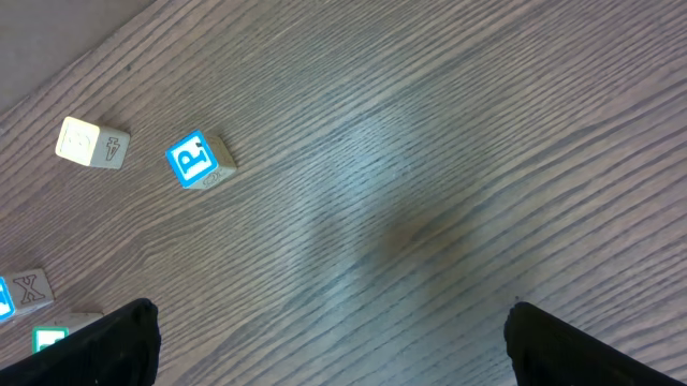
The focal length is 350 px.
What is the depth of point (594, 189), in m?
0.223
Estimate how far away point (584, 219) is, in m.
0.224
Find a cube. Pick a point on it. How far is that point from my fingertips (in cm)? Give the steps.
Where the fingertips would meet: pixel (339, 319), depth ~ 9.5 cm
Cube: pixel (91, 145), depth ~ 24.5 cm
Forward = object depth - fingertip depth = 24.5 - 9.5 = 15.0 cm
Right of the fingertips ~ -17.6 cm
Down from the fingertips ~ -6.8 cm
Total distance = sqrt(forward**2 + right**2 + down**2) = sqrt(15.0**2 + (-17.6)**2 + (-6.8)**2) = 24.1 cm
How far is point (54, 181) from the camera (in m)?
0.285
